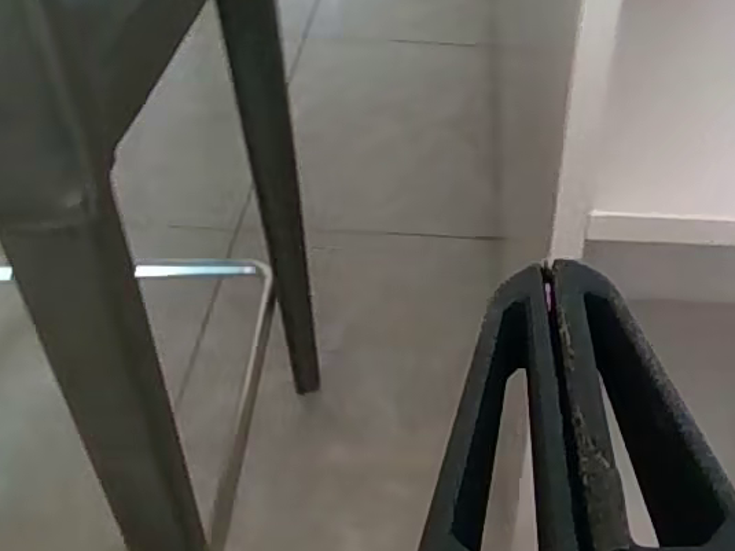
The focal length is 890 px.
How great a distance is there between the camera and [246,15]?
0.722 m

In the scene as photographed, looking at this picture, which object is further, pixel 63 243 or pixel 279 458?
pixel 279 458

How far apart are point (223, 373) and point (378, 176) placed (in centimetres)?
42.7

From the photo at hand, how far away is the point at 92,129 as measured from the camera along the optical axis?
0.364 meters

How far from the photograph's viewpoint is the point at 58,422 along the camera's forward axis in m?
0.995

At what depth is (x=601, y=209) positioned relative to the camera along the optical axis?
1.533 ft

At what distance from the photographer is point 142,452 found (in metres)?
0.453

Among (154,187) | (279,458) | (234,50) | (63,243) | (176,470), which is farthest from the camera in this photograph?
(154,187)

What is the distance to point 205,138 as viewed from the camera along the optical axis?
143.9 centimetres

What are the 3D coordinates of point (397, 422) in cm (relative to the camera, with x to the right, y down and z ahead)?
(3.7, 16.1, 96.6)

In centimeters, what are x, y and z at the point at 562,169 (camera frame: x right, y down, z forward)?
(10.0, -5.3, 44.2)

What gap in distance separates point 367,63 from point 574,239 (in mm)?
1196

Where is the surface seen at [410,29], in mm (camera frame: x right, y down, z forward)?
(88, -461, 1693)

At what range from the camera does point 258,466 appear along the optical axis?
0.935 m

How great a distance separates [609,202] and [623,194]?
1.3cm

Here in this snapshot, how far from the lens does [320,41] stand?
1682mm

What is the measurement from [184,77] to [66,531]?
0.926 meters

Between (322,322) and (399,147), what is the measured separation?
1.299 ft

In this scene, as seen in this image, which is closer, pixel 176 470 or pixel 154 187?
pixel 176 470

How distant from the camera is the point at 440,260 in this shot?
116.9 centimetres

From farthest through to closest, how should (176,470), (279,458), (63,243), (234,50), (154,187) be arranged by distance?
1. (154,187)
2. (279,458)
3. (234,50)
4. (176,470)
5. (63,243)

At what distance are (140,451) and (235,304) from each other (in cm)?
67.6
